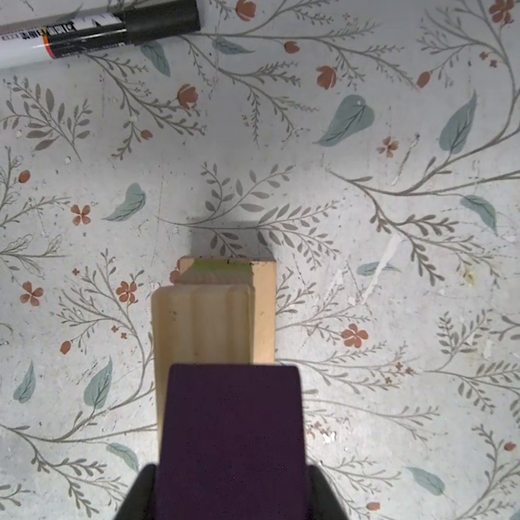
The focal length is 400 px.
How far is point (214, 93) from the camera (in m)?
0.22
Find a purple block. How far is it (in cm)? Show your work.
Location: (232, 482)
Edge pixels: (155, 489), (307, 493)
Size in the image = √((307 - 155)² + (493 - 489)²) = 152 px
Real size ≈ 2.9 cm
Depth = focal length × real size / size in the image = 400 × 2.9 / 152 = 7.6 cm
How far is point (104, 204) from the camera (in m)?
0.23
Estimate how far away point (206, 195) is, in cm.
23.0
